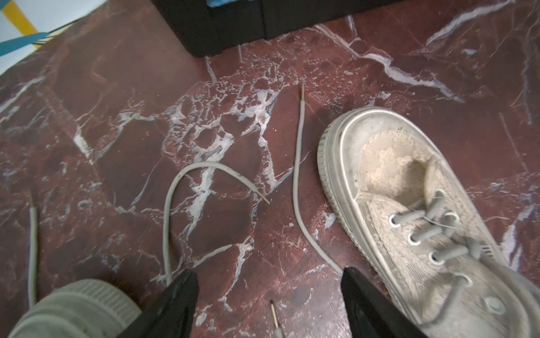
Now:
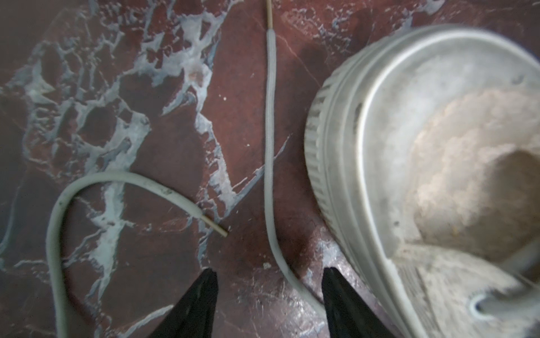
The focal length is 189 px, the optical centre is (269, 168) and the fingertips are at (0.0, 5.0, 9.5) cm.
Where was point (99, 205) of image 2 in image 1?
[198, 180]
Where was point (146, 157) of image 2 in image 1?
[229, 156]
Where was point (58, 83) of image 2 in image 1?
[188, 115]
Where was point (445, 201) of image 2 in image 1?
[385, 182]
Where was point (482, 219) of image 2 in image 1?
[403, 193]
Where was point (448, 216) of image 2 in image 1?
[386, 190]
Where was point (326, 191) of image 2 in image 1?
[327, 173]
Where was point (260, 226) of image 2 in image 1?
[289, 200]
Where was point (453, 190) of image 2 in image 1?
[388, 177]
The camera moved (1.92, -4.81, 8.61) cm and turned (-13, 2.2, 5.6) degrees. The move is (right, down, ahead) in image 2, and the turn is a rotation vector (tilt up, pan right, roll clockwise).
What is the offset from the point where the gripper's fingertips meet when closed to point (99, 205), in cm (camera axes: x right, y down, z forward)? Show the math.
Same point in image 1: (198, 180)
Lens distortion: small
With the camera's turn undone = (198, 180) rotated by (13, -2.2, -5.6) degrees = (188, 144)
Parallax in x = 188 - 99 = 89 px
Pixels from centre = 188 - 269 = -81 px
Depth = (focal length * move right - pixels from centre * move ahead) / parallax = (189 * 1.92 - (-81) * 8.61) / 89 = (362.88 - (-697.41)) / 89 = 1060.29 / 89 = 11.9 cm
Right of the camera = (x - centre x) * depth / focal length = (99 - 269) * 11.9 / 189 = -10.7 cm
Down from the camera = (y - centre y) * depth / focal length = (205 - 168) * 11.9 / 189 = 2.3 cm
Offset = (right, down, depth) - fingertips = (-10.7, 2.3, 11.9) - (0.0, 5.0, 9.5) = (-10.7, -2.7, 2.4) cm
Is that point where the fingertips would close? no
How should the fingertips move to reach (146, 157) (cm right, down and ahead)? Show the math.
Same point in image 1: (229, 156)
Lens distortion: small
With the camera's turn undone = (229, 156) rotated by (13, -2.2, -5.6) degrees = (216, 116)
Parallax in x = 216 - 146 = 70 px
Pixels from centre = 216 - 269 = -53 px
Depth = (focal length * move right - pixels from centre * move ahead) / parallax = (189 * 1.92 - (-53) * 8.61) / 70 = (362.88 - (-456.33)) / 70 = 819.21 / 70 = 11.7 cm
Right of the camera = (x - centre x) * depth / focal length = (146 - 269) * 11.7 / 189 = -7.6 cm
Down from the camera = (y - centre y) * depth / focal length = (157 - 168) * 11.7 / 189 = -0.7 cm
Offset = (right, down, depth) - fingertips = (-7.6, -0.7, 11.7) - (0.0, 5.0, 9.5) = (-7.6, -5.7, 2.2) cm
Is that point where the fingertips would close? no
